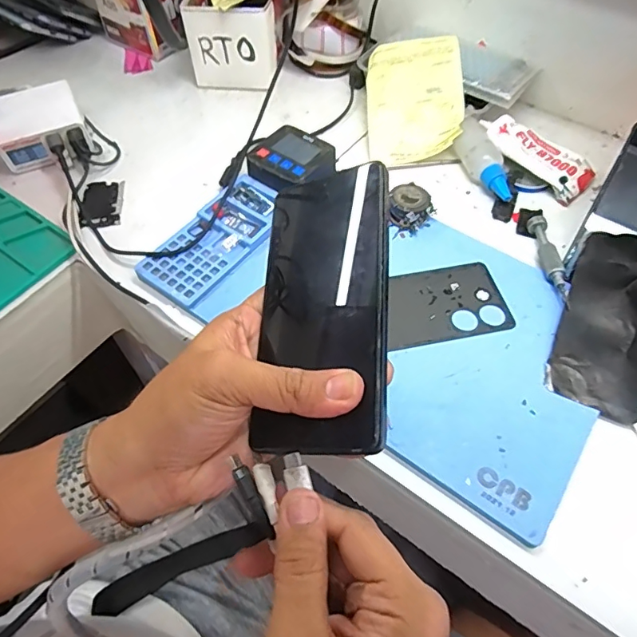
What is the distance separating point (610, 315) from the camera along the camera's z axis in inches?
15.53

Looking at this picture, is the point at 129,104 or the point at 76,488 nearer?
the point at 76,488

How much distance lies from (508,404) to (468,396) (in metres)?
0.03

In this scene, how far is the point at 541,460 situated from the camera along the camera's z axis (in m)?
0.34

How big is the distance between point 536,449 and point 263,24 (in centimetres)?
51.3

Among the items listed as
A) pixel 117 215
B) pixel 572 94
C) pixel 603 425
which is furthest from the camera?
pixel 572 94

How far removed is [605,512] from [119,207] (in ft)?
1.60

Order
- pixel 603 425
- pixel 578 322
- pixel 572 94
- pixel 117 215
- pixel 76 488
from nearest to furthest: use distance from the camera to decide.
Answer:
pixel 76 488 < pixel 603 425 < pixel 578 322 < pixel 117 215 < pixel 572 94

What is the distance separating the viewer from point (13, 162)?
50.4 cm

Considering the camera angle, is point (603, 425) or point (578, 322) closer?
point (603, 425)

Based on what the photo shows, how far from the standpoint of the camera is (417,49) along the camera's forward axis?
0.55m

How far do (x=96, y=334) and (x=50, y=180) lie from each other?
0.566 feet

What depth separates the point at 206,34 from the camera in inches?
21.53

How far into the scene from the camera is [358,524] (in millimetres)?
224

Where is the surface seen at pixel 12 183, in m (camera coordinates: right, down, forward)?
(-0.322, -0.142, 0.510)

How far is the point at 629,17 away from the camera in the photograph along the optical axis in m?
0.49

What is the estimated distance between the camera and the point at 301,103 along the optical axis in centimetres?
59.0

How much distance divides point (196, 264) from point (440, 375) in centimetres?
23.0

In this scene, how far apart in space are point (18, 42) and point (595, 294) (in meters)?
0.76

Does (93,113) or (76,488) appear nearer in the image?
(76,488)

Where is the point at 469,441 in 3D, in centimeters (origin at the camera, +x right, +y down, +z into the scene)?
(10.9, 8.8, 34.9)

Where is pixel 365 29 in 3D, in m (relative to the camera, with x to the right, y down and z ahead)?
(0.060, -0.367, 0.614)

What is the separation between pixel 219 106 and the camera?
60.5 cm
